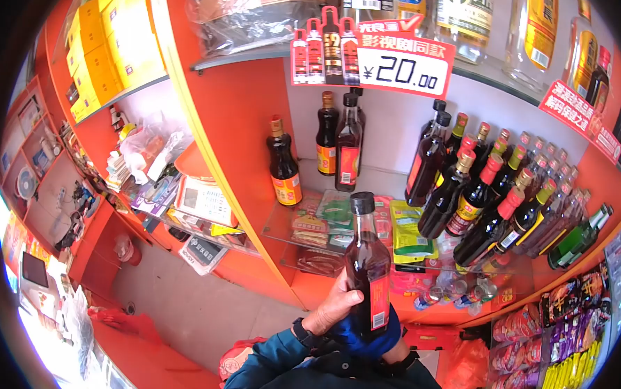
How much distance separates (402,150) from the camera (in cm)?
55.7

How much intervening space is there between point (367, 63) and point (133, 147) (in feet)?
3.017

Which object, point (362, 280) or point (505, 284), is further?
point (505, 284)

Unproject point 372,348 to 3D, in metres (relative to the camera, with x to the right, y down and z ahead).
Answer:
(0.116, 0.302, 0.325)

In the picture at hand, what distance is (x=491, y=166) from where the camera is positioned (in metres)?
0.293

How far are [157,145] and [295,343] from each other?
2.905ft

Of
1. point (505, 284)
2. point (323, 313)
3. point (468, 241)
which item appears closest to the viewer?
point (323, 313)

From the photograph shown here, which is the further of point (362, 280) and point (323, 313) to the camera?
point (323, 313)

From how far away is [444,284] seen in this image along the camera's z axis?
628mm

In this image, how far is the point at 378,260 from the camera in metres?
0.269

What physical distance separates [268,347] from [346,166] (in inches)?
17.03

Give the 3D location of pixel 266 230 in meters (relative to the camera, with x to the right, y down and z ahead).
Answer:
(-0.110, 0.091, 0.522)

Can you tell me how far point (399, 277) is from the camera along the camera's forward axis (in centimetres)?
67.1

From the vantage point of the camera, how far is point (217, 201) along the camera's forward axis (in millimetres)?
517

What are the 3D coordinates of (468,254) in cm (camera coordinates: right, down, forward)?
(33.9, 13.2, 35.7)

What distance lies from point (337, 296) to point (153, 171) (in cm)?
75.9

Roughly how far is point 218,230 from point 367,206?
53.1 cm

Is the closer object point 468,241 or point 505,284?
point 468,241

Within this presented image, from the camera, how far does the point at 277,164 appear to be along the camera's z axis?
462 millimetres

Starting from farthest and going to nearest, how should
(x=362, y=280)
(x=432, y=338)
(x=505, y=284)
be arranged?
(x=432, y=338), (x=505, y=284), (x=362, y=280)

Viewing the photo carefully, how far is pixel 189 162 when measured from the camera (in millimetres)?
560

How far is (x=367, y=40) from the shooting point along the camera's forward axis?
145mm

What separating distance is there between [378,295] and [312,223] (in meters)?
0.397
